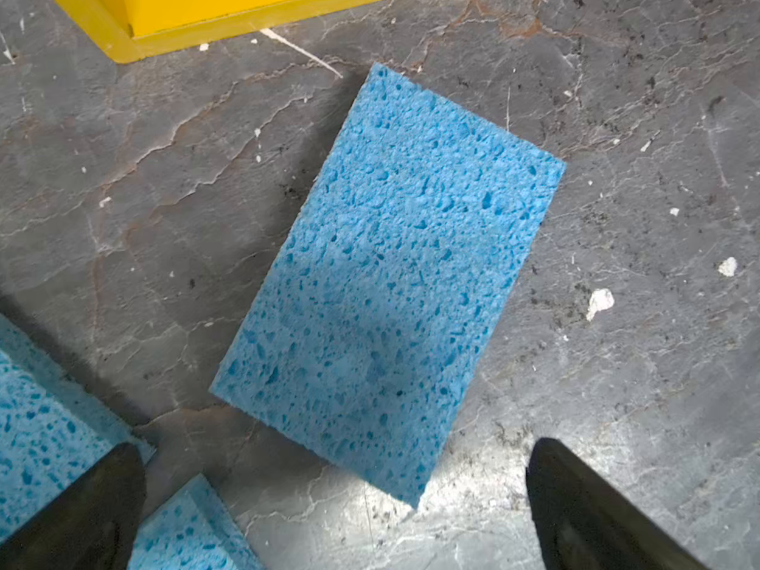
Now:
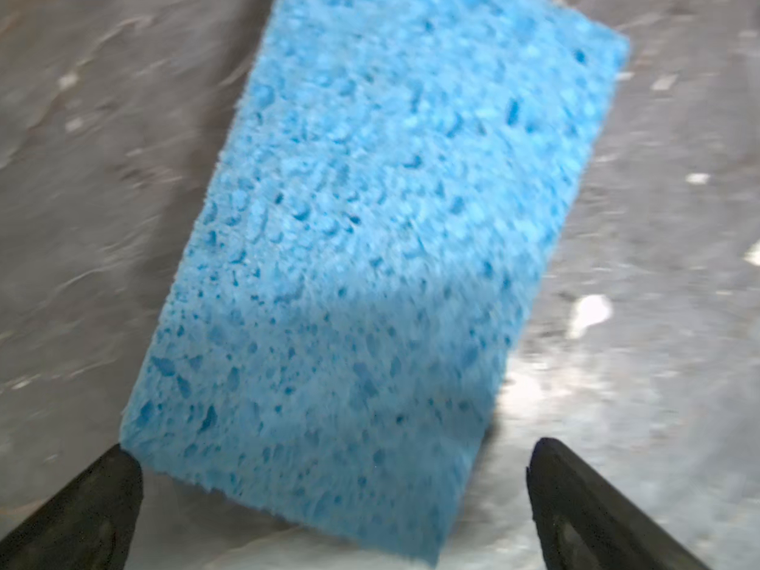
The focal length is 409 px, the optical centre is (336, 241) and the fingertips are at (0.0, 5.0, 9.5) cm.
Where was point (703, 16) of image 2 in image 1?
[669, 105]
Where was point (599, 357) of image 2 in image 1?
[609, 335]
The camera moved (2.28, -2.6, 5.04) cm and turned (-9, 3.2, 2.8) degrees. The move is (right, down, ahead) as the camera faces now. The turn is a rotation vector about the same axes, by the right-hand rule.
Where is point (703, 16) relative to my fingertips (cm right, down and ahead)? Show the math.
In image 1: (669, 105)
Lens distortion: small
With the camera's turn undone = (669, 105) rotated by (9, -3.2, -2.8) degrees = (645, 20)
Parallax in x = 645 − 703 = -58 px
Pixels from centre = 645 − 336 = 309 px
Depth = (focal length × move right − pixels from centre × move ahead) ÷ parallax = (409 × 2.28 − 309 × 5.04) ÷ (-58) = (932.52 − 1557.36) ÷ (-58) = -624.84 ÷ (-58) = 10.8 cm
Right of the camera ≈ 9.7 cm
Down from the camera ≈ -5.6 cm
From the fingertips = (right, down, depth) − fingertips = (9.7, -5.6, 10.8) − (0.0, 5.0, 9.5) = (9.7, -10.6, 1.3) cm
Would the fingertips close on that exact spot? no
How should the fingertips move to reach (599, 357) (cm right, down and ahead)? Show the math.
In image 1: (609, 335)
Lens distortion: small
With the camera's turn undone = (609, 335) rotated by (9, -3.2, -2.8) degrees = (575, 255)
Parallax in y = 255 − 357 = -102 px
Pixels from centre = 255 − 241 = 14 px
Depth = (focal length × move down − pixels from centre × move ahead) ÷ parallax = (409 × (-2.6) − 14 × 5.04) ÷ (-102) = (-1063.4 − 70.56) ÷ (-102) = -1133.96 ÷ (-102) = 11.1 cm
Right of the camera ≈ 7.2 cm
Down from the camera ≈ 3.0 cm
From the fingertips = (right, down, depth) − fingertips = (7.2, 3.0, 11.1) − (0.0, 5.0, 9.5) = (7.2, -2.0, 1.6) cm
Would the fingertips close on that exact spot? no
